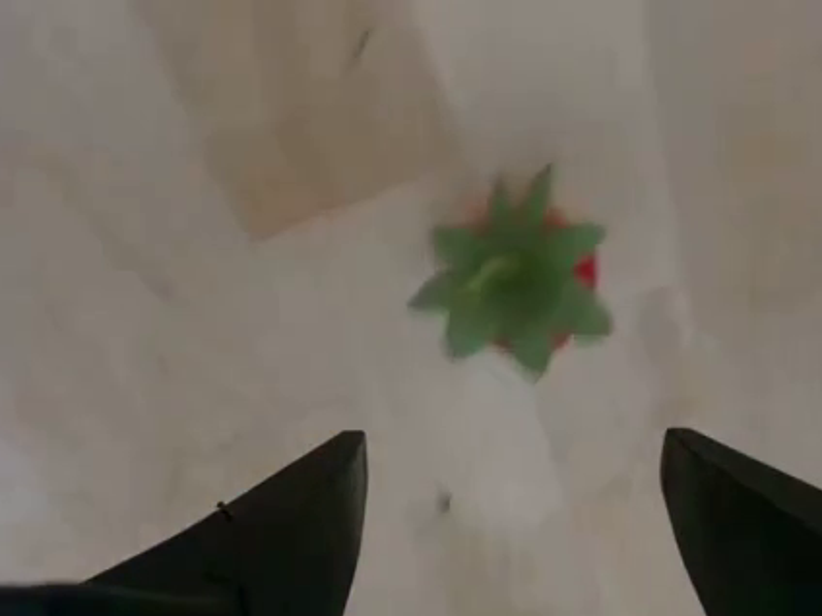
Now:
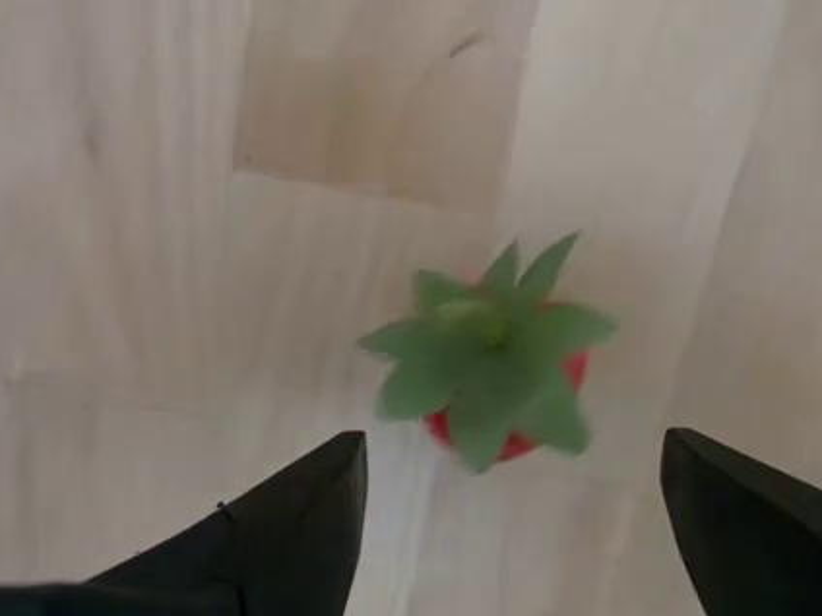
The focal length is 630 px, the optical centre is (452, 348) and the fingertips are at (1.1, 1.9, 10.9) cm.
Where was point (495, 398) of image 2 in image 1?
[530, 315]
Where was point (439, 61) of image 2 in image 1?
[349, 64]
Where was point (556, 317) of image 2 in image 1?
[559, 239]
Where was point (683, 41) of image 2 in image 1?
out of view
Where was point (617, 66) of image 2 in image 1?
out of view
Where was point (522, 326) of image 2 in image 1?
[534, 252]
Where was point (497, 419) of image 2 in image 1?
[538, 328]
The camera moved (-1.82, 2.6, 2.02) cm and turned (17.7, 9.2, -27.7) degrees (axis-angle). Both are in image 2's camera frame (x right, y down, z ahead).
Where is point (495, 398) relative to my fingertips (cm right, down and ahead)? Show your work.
Same point in image 1: (530, 315)
Lens distortion: small
Without the rotation = (530, 315) rotated by (-17.7, -9.2, 27.7) degrees = (392, 523)
Shift in y = 523 - 398 = 125 px
Pixels from centre = 523 - 348 = 175 px
Depth = (focal length * move down - pixels from centre * move ahead) / shift = (630 * 2.6 - 175 * 2.02) / 125 = (1638 - 353.5) / 125 = 1284.5 / 125 = 10.3 cm
Right of the camera = (x - centre x) * depth / focal length = (495 - 452) * 10.3 / 630 = 0.7 cm
Down from the camera = (y - centre y) * depth / focal length = (398 - 348) * 10.3 / 630 = 0.8 cm
Offset = (right, down, depth) - fingertips = (0.7, 0.8, 10.3) - (1.1, 1.9, 10.9) = (-0.4, -1.1, -0.6) cm
Would closing now pinch that exact spot? maybe
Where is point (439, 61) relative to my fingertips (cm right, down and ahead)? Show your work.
Same point in image 1: (349, 64)
Lens distortion: small
Without the rotation = (349, 64) rotated by (-17.7, -9.2, 27.7) degrees = (351, 229)
Shift in y = 229 - 61 = 168 px
Pixels from centre = 229 - 348 = -119 px
Depth = (focal length * move down - pixels from centre * move ahead) / shift = (630 * 2.6 - (-119) * 2.02) / 168 = (1638 - (-240.38)) / 168 = 1878.38 / 168 = 11.2 cm
Right of the camera = (x - centre x) * depth / focal length = (439 - 452) * 11.2 / 630 = -0.2 cm
Down from the camera = (y - centre y) * depth / focal length = (61 - 348) * 11.2 / 630 = -5.1 cm
Offset = (right, down, depth) - fingertips = (-0.2, -5.1, 11.2) - (1.1, 1.9, 10.9) = (-1.3, -7.0, 0.3) cm
Would closing now pinch that exact spot? no
